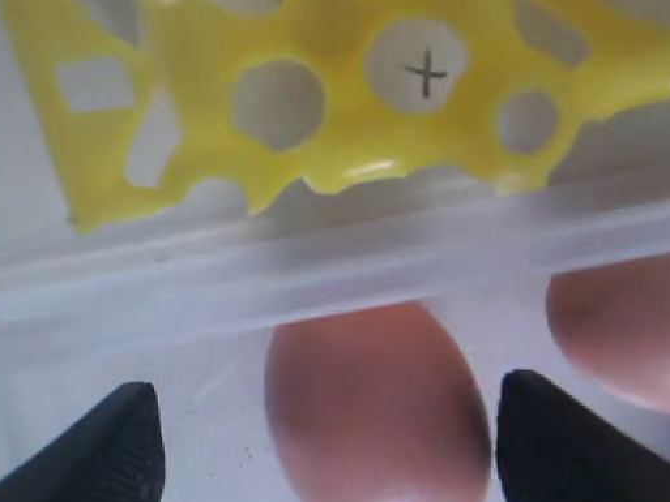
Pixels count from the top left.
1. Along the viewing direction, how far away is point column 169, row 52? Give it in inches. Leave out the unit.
4.2
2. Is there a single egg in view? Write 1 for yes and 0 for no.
1
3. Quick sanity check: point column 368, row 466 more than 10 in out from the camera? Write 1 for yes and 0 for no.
0
